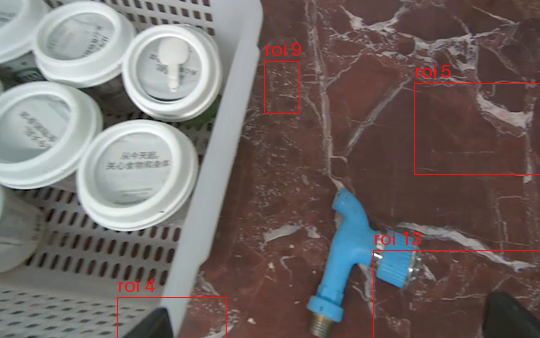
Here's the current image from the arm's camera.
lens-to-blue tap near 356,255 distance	26 centimetres
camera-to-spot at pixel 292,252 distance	29 centimetres
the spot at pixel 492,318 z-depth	9 centimetres
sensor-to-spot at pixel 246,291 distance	29 centimetres
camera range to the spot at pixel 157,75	27 centimetres
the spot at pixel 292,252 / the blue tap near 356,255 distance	6 centimetres
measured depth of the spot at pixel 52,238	31 centimetres
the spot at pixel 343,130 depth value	33 centimetres
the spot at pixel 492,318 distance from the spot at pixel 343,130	25 centimetres
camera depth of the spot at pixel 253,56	23 centimetres
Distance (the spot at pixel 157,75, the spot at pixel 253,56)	8 centimetres
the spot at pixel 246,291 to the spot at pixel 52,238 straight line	17 centimetres
